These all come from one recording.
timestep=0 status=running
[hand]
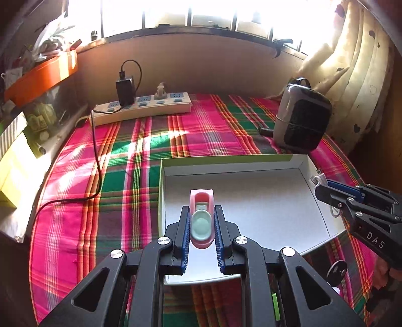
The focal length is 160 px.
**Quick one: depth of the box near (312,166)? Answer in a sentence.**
Looking through the camera, the box near (312,166) is about 214 millimeters away.

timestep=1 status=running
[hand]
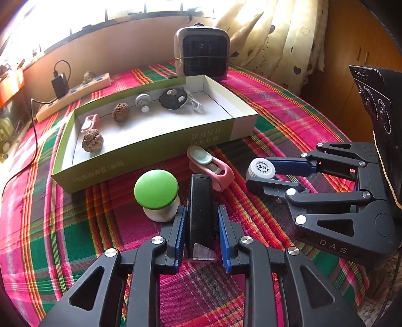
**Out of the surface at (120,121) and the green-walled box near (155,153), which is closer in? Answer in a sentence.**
The nearer to the camera, of the surface at (120,121) and the green-walled box near (155,153), is the green-walled box near (155,153).

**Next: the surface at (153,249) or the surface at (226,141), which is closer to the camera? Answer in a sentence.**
Between the surface at (153,249) and the surface at (226,141), the lens is nearest to the surface at (153,249).

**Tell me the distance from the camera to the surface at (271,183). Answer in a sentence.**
From the lens, the surface at (271,183) is about 121 millimeters away.

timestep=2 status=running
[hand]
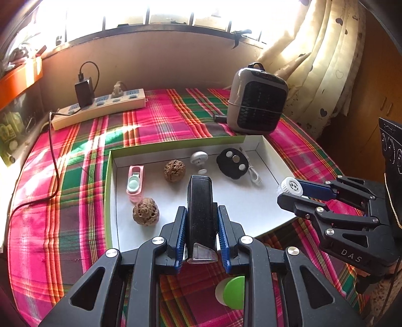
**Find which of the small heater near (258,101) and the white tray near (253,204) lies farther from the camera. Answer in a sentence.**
Comparing the small heater near (258,101) with the white tray near (253,204), the object at greater depth is the small heater.

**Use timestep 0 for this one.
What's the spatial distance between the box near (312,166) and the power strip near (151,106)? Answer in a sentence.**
In the real scene, the box near (312,166) and the power strip near (151,106) are separated by 347 millimeters, point to point.

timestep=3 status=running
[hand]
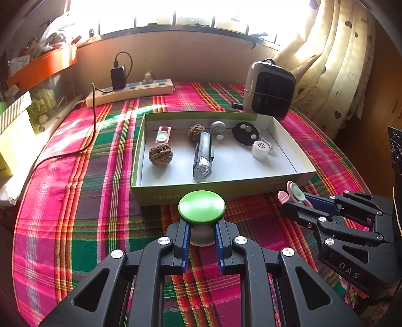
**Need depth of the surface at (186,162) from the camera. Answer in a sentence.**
From the lens, the surface at (186,162) is about 212 millimeters away.

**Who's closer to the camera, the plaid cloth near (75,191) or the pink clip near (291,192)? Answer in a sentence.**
Depth-wise, of the plaid cloth near (75,191) and the pink clip near (291,192), the nearer is the pink clip.

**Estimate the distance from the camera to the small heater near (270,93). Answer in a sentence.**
Relative to the camera, the small heater near (270,93) sits at a depth of 281 millimeters.

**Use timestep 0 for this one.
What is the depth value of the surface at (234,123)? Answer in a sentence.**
The surface at (234,123) is at a depth of 334 millimeters.

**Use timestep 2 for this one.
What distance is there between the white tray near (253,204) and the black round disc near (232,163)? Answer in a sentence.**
The straight-line distance between the white tray near (253,204) and the black round disc near (232,163) is 64 millimeters.

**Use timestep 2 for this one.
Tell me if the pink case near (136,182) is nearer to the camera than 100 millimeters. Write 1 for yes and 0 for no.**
0

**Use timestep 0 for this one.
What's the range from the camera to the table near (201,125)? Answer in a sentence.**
The table near (201,125) has a depth from the camera of 310 millimeters.

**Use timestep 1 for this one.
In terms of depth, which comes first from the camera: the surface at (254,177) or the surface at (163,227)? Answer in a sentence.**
Looking at the surface at (254,177) and the surface at (163,227), what sits nearer the lens is the surface at (163,227).

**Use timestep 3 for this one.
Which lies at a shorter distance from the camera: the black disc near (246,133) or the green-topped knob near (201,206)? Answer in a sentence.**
Between the black disc near (246,133) and the green-topped knob near (201,206), the one that comes first in depth is the green-topped knob.

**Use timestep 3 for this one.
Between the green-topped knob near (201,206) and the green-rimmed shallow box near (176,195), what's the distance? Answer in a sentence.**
The green-topped knob near (201,206) and the green-rimmed shallow box near (176,195) are 54 millimeters apart.

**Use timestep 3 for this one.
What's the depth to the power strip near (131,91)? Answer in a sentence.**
Measured from the camera, the power strip near (131,91) is 343 millimeters away.

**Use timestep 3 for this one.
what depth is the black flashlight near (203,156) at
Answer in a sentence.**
Seen from the camera, the black flashlight near (203,156) lies at a depth of 182 millimeters.

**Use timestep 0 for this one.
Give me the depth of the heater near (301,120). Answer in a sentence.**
The heater near (301,120) has a depth from the camera of 230 millimeters.

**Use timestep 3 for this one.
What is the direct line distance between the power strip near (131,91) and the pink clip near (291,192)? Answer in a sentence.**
The real-world distance between the power strip near (131,91) and the pink clip near (291,192) is approximately 416 millimeters.

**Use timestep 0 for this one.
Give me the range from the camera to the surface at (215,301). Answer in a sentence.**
In camera coordinates, the surface at (215,301) has a depth of 119 millimeters.

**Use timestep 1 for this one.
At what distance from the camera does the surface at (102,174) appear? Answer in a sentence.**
The surface at (102,174) lies at roughly 133 millimeters from the camera.

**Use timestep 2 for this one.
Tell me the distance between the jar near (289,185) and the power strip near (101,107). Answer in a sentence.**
The power strip near (101,107) lies at a distance from the jar near (289,185) of about 383 millimeters.

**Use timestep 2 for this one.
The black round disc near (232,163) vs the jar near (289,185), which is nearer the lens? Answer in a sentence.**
Looking at the black round disc near (232,163) and the jar near (289,185), what sits nearer the lens is the jar.

